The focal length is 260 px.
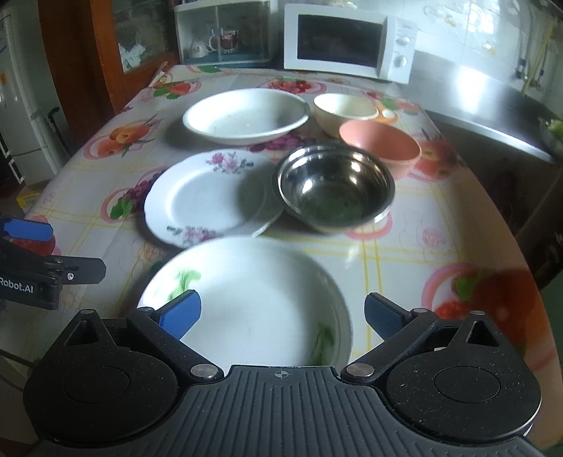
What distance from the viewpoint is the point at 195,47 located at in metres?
0.80

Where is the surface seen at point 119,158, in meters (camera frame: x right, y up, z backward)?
(-0.301, 0.139, -0.405)

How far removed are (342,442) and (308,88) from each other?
69.1 centimetres

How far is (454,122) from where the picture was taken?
617mm

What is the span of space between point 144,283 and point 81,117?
0.78m

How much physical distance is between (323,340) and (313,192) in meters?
0.18

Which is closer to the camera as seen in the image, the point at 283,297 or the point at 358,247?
the point at 283,297

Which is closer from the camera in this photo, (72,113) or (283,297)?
(283,297)

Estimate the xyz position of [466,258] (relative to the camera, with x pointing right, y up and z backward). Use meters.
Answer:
(0.215, -0.030, -0.255)

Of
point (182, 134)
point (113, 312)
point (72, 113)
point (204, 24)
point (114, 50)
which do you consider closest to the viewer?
point (113, 312)

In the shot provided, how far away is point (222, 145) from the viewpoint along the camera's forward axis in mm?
408

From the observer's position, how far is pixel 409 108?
55.8 cm

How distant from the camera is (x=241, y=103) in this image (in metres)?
0.49

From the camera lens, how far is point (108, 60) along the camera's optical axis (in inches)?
19.62

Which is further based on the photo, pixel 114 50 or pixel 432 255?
pixel 114 50

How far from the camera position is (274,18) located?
28.48 inches

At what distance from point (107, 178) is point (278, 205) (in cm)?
30.5

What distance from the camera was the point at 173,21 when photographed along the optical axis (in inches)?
28.22

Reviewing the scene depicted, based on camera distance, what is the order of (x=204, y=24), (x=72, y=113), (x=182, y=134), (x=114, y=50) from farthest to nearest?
(x=204, y=24) > (x=72, y=113) > (x=114, y=50) > (x=182, y=134)

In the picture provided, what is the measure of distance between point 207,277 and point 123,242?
132 mm

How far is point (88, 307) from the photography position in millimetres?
218

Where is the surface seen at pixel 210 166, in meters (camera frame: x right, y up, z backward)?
(-0.100, 0.092, -0.349)
